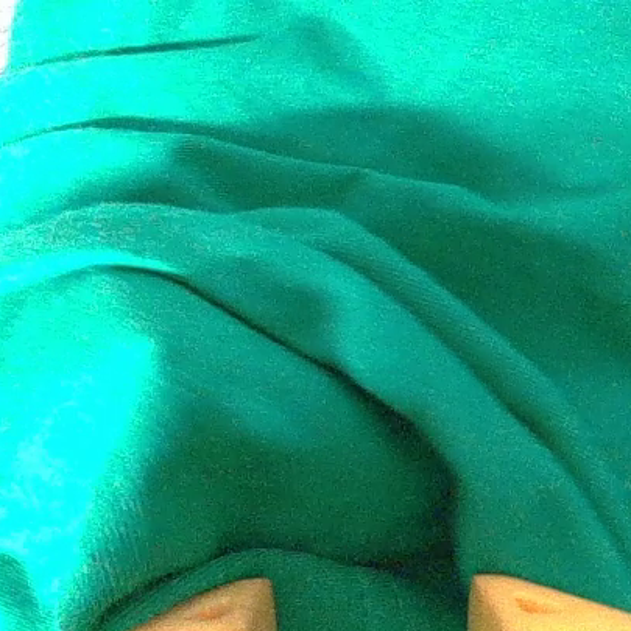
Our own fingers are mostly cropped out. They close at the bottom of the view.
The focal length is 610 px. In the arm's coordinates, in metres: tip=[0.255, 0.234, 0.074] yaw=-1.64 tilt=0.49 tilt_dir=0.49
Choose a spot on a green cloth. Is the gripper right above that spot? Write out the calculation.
Green cloth: at (365, 304)
Going straight down, the gripper lands at: (372, 605)
Offset right in the picture ≈ -0.002 m
Offset up in the picture ≈ 0.047 m
Picture right, in the arm's axes = (cos(yaw), sin(yaw)) = (cos(-1.64), sin(-1.64)) = (-0.069, -0.998)
Picture up, in the arm's axes = (-sin(yaw), cos(yaw)) = (0.998, -0.069)
Move = offset right × picture right + offset up × picture up = -0.002 × (-0.069, -0.998) + 0.047 × (0.998, -0.069) = (0.047, -0.001) m
New position = tip + move = (0.255, 0.234) + (0.047, -0.001) = (0.302, 0.233) m
Distance to move = √(0.047² + (-0.001)²) = 0.047 m
Lined up (within 0.02 m)? 0.047 ≥ 0.02, so no
